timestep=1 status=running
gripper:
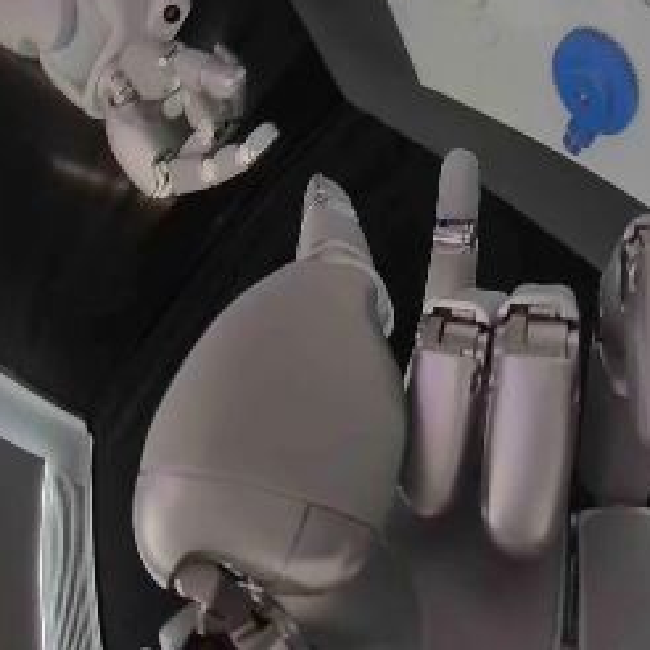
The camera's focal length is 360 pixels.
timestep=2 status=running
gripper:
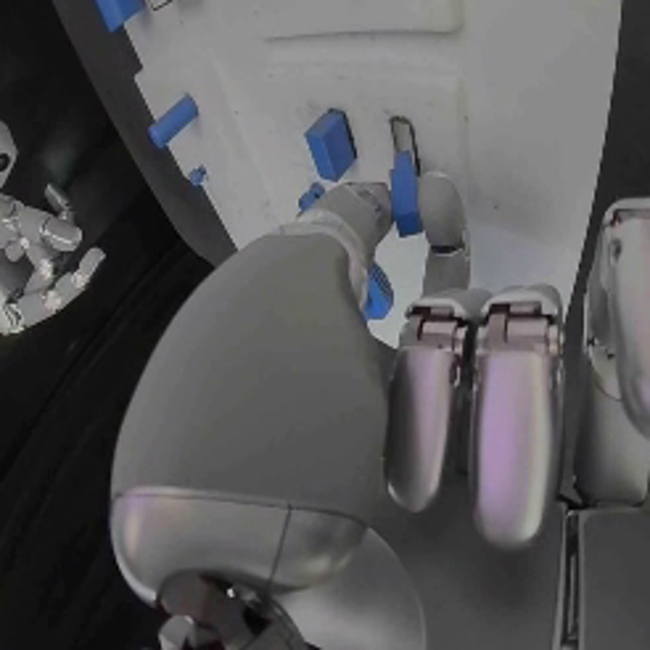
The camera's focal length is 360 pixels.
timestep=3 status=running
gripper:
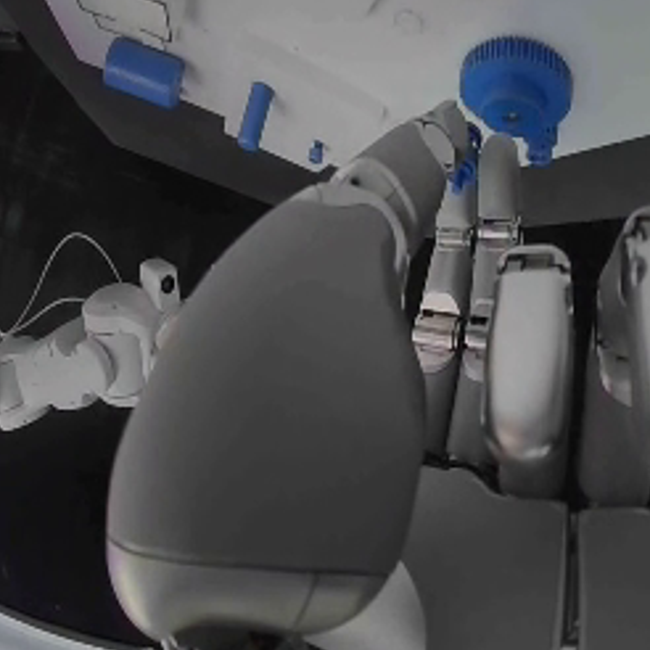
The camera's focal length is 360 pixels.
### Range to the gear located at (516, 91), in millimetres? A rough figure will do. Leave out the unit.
132

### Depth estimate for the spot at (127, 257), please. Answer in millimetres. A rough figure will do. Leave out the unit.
1264

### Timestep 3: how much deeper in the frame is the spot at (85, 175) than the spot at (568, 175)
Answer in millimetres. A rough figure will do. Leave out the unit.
837

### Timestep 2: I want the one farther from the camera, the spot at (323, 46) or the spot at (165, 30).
spot at (165, 30)

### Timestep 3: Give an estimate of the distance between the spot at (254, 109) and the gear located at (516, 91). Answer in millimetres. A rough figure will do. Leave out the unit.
160

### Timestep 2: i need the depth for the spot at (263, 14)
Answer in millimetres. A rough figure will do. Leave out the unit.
136

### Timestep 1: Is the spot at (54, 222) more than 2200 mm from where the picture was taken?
no

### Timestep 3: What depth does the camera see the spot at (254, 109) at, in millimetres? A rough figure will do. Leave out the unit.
212

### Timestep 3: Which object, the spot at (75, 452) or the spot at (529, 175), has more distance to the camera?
spot at (75, 452)

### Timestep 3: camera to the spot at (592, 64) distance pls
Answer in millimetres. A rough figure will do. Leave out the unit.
113

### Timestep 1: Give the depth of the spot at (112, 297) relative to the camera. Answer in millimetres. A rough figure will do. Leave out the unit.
1397

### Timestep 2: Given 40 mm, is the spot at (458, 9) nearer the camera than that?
no

